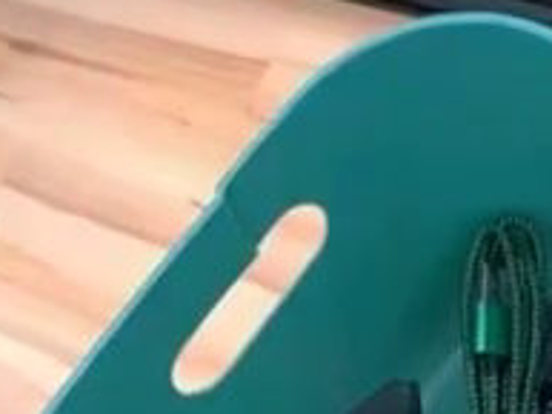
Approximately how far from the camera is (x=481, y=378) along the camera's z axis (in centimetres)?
27.7

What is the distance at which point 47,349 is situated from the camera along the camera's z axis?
416mm

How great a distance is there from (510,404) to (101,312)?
199 millimetres

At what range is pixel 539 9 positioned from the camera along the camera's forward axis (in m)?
0.37

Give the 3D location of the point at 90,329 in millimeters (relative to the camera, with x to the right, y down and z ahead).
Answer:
(-73, 51, 410)

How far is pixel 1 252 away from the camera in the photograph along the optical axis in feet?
1.49

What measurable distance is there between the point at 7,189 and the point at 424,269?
9.48 inches

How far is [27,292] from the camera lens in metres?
0.44

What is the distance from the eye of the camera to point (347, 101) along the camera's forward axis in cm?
25.0

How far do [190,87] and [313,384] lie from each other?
197 millimetres

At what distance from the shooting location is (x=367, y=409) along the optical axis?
0.10 m

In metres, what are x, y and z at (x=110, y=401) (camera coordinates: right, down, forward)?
(-0.039, 0.049, 0.245)

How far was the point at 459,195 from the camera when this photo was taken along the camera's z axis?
285mm

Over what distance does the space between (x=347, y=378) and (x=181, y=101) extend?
0.622ft

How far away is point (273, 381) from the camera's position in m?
0.28

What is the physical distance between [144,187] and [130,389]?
19.4cm

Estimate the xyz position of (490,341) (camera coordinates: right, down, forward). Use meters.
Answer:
(0.065, 0.041, 0.276)

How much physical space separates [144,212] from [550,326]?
19.8 centimetres
